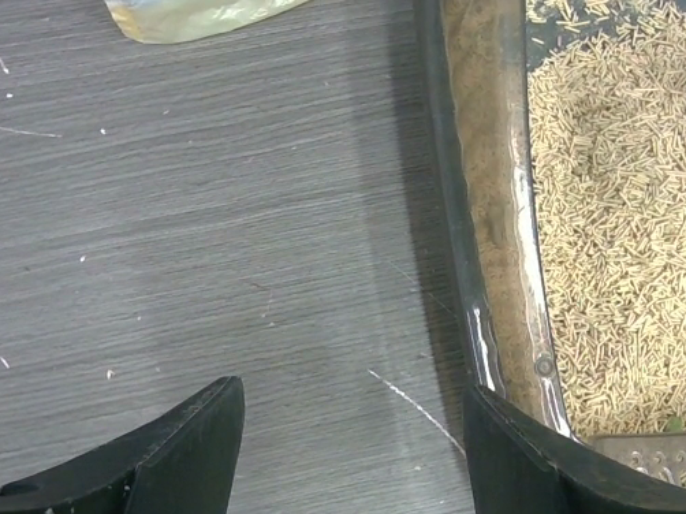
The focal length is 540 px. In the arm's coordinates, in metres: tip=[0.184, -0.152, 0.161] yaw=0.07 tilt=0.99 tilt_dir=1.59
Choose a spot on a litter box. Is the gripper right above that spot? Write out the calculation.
Litter box: pixel (481, 53)
Where the gripper would land: (331, 388)
Gap right in the picture ~ 0.055 m
Gap up in the picture ~ 0.135 m
Picture right, in the arm's axes = (cos(yaw), sin(yaw)) = (cos(0.07), sin(0.07)) = (0.998, 0.070)
Picture up, in the arm's axes = (-sin(yaw), cos(yaw)) = (-0.070, 0.998)
Move = gap right * picture right + gap up * picture up = 0.055 * (0.998, 0.070) + 0.135 * (-0.070, 0.998) = (0.045, 0.139) m
New position = tip + move = (0.184, -0.152) + (0.045, 0.139) = (0.229, -0.013) m
Length of the move = sqrt(0.045**2 + 0.139**2) = 0.146 m
Lined up (within 0.02 m)? 0.146 >= 0.02, so no
